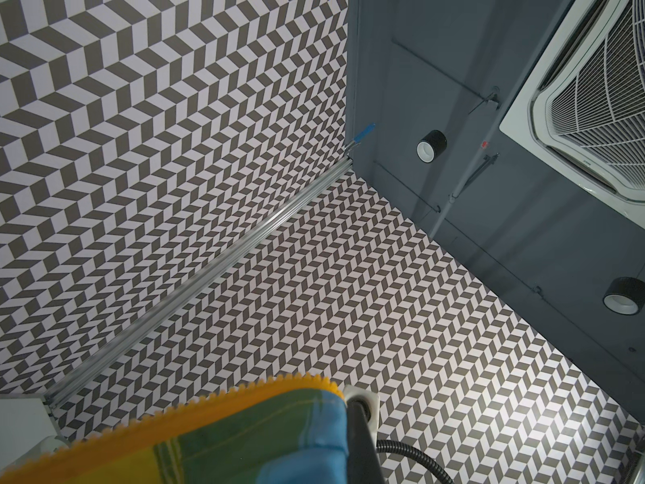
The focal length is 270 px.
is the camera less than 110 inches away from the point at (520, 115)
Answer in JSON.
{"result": true}
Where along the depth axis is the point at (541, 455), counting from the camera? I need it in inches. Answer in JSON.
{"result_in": 20.7}
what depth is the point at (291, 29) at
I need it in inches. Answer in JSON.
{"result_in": 20.3}
